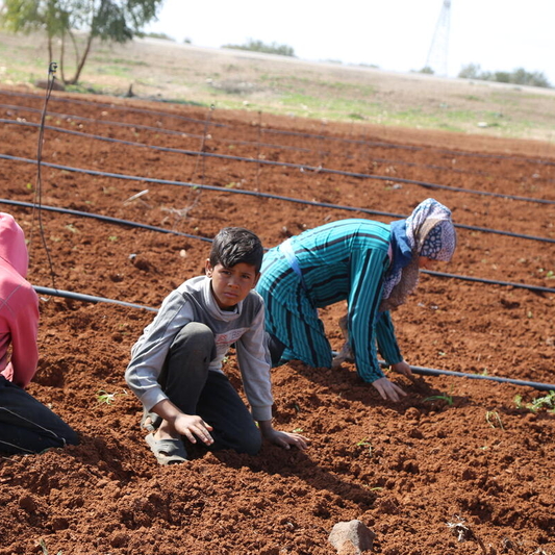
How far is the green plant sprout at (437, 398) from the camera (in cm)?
365.3
